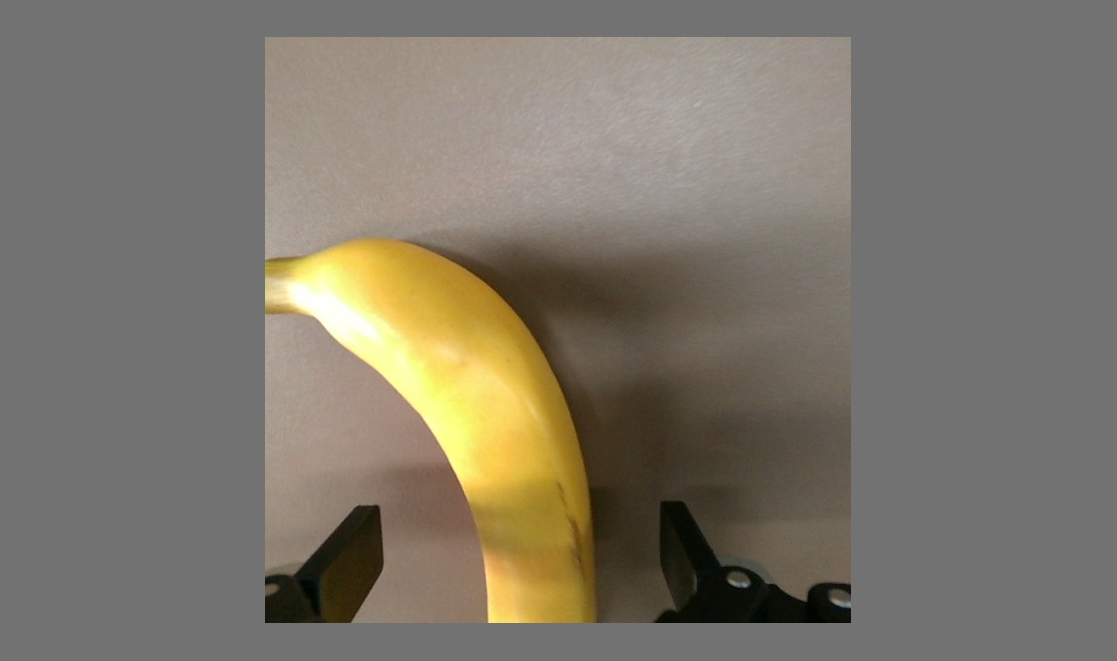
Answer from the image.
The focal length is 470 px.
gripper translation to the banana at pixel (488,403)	Left 0.6 centimeters, up 4.8 centimeters, back 3.8 centimeters.
